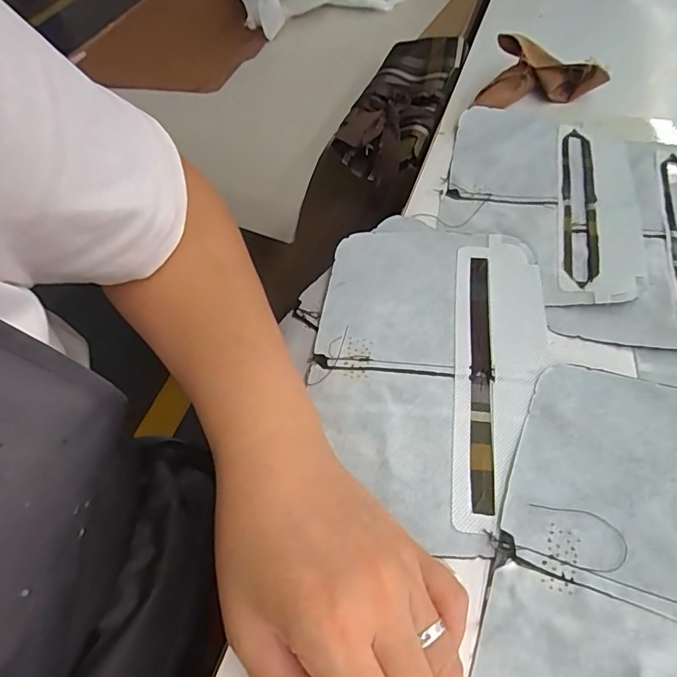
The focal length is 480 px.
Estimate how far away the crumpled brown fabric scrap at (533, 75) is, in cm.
41.4
